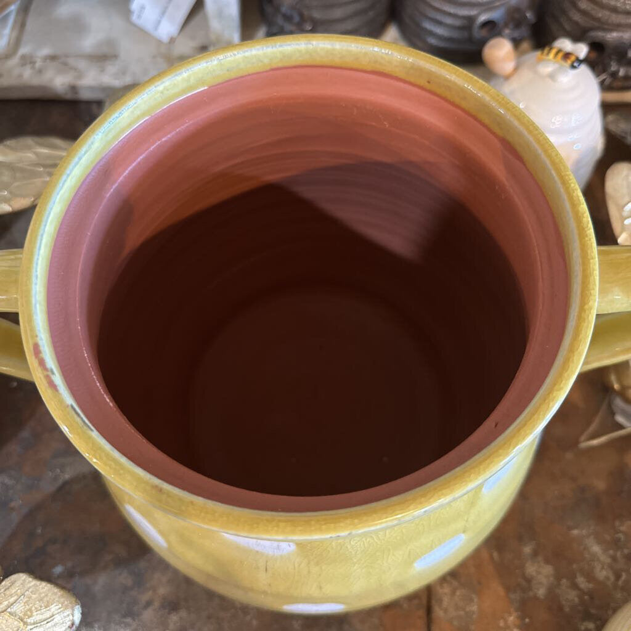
In this picture, how far from the camera is the white polka dot on planter at [145, 526]?
Answer: 12.3 in.
Is the spot at pixel [270, 148] further away from the camera than the spot at pixel [361, 352]? Answer yes or no.
Answer: No.
between the spot at pixel [55, 293] and the spot at pixel [193, 269] which is further from camera
Answer: The spot at pixel [193, 269].
Measure the straight-line distance from the spot at pixel [193, 269] to the spot at pixel [270, 148].
Answer: 2.3 in.
